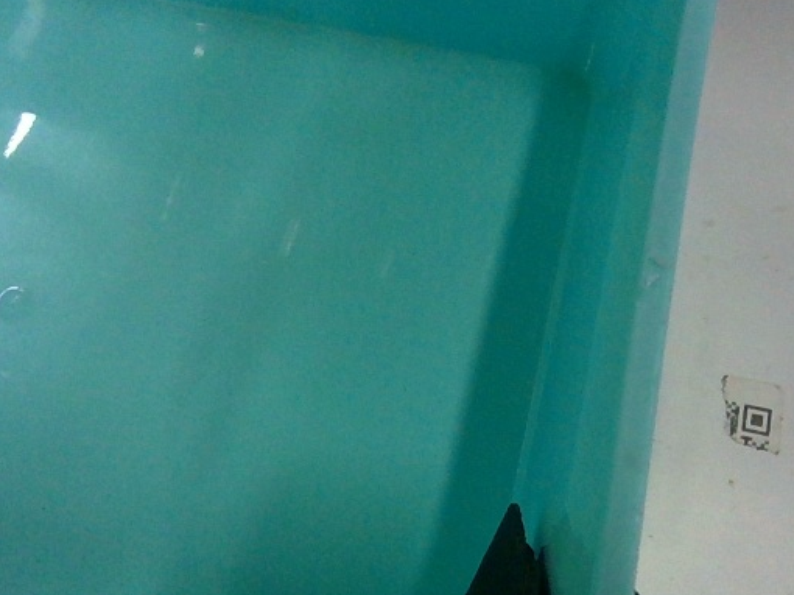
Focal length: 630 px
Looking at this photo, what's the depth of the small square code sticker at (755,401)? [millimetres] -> 175 mm
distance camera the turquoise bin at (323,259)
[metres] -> 0.18 m
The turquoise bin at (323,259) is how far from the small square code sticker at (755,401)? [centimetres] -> 13 cm
